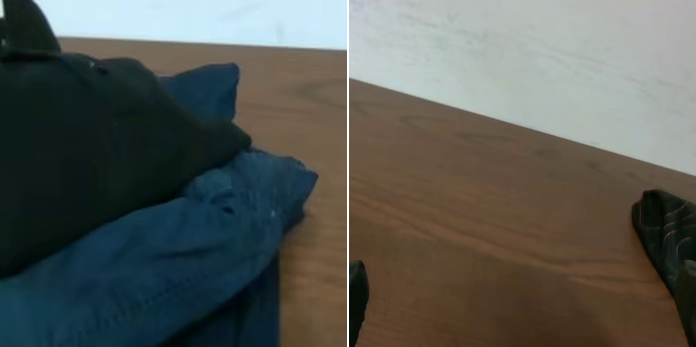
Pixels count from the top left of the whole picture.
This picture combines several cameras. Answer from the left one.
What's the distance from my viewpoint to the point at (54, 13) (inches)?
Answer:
~25.3 inches
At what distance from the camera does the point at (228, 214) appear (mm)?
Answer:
~244 millimetres
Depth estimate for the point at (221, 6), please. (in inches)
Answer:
~23.3 inches
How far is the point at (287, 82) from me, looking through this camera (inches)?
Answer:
~20.9 inches
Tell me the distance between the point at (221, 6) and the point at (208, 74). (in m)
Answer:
~0.246 metres
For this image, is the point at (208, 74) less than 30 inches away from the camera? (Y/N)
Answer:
Y
